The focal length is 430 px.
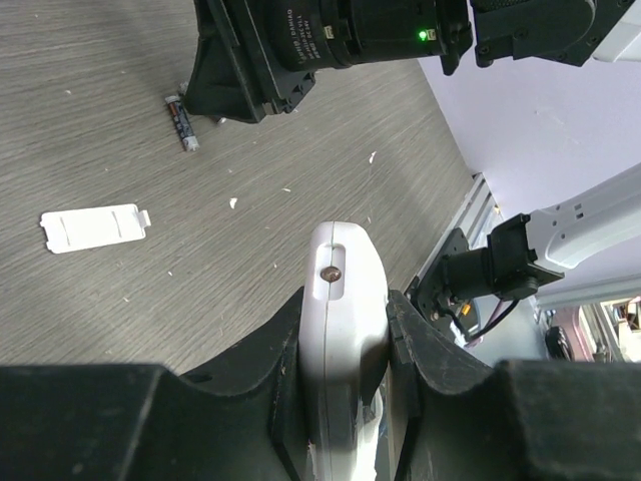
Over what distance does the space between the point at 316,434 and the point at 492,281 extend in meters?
0.459

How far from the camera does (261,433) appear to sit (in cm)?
6.3

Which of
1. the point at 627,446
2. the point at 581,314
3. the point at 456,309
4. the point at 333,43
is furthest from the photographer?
the point at 581,314

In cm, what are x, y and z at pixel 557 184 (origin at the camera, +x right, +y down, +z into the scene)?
(42.0, -9.9, 73.3)

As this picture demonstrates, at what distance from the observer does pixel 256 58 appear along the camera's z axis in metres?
0.268

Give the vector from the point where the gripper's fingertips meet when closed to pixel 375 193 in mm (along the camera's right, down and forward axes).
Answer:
(58, -75, 370)

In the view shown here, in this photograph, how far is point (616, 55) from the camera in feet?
0.740

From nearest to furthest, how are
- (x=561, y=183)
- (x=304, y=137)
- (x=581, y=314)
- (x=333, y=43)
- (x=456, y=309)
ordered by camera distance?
(x=333, y=43) < (x=304, y=137) < (x=456, y=309) < (x=561, y=183) < (x=581, y=314)

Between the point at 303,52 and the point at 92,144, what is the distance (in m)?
0.148

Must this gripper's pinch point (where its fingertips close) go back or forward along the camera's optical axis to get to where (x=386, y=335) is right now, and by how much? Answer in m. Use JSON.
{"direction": "back", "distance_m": 0.047}

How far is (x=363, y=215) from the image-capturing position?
0.488 meters

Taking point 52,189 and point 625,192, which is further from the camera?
point 625,192

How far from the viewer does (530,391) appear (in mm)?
32

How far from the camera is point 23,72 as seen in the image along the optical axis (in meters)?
0.270

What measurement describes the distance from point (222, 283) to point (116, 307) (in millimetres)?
78

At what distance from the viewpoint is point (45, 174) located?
0.865 ft

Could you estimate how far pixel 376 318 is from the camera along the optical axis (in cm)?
10.1

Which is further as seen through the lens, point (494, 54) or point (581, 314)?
point (581, 314)

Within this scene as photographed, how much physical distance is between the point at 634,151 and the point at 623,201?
0.362 metres

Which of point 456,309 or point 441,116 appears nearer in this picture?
point 456,309

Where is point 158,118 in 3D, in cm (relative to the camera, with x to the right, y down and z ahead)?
(-11.9, -9.0, 32.9)

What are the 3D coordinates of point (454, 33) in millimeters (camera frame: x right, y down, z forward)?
(75, -115, 234)

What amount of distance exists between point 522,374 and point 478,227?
2.402 feet

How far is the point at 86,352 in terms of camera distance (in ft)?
0.836

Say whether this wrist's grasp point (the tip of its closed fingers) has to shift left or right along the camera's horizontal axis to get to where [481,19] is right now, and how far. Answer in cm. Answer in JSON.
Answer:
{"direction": "right", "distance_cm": 7.1}

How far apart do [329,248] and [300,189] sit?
314mm

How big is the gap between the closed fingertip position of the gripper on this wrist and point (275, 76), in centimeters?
17.9
